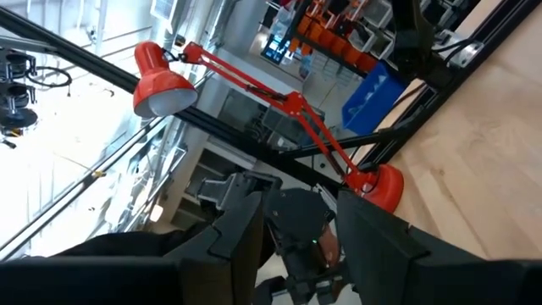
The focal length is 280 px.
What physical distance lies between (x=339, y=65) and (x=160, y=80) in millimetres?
2776

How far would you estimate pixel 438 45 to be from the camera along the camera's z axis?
63.6 cm

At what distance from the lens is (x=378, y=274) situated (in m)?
0.072

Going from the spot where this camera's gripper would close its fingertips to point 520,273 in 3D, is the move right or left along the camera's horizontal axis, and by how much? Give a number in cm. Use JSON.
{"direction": "right", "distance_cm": 2.1}

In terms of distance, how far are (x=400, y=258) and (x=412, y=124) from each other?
0.634 metres

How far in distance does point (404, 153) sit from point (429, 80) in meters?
0.167

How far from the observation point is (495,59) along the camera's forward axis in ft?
1.647

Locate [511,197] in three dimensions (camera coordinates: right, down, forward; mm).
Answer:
(317, 57, 360)

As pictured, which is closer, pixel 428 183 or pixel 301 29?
pixel 428 183

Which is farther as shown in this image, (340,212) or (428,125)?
(428,125)

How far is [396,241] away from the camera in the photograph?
6.4cm

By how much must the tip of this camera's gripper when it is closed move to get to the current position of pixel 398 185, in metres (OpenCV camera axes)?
(0.254, 0.047, 0.463)

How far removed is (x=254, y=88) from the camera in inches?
22.66

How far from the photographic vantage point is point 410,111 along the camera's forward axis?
0.644 metres

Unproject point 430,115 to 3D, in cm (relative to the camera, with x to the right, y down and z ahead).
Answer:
(34.8, -8.7, 59.8)

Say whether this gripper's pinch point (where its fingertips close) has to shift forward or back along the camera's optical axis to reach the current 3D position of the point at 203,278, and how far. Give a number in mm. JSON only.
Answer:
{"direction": "back", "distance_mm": 66}

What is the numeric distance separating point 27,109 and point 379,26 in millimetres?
3124

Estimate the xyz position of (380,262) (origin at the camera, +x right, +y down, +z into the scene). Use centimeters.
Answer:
(2.8, 2.8, 7.0)

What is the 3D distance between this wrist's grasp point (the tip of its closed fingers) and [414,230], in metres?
0.047

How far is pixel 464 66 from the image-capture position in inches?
21.21

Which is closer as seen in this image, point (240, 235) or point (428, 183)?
point (240, 235)

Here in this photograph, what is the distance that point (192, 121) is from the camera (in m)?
0.683

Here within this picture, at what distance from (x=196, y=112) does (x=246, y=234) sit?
2.128 ft

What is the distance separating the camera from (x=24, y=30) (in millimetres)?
605

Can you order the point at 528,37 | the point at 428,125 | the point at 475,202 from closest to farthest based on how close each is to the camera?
the point at 475,202, the point at 528,37, the point at 428,125

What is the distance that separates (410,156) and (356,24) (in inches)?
76.03

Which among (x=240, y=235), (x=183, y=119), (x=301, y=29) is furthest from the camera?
(x=301, y=29)
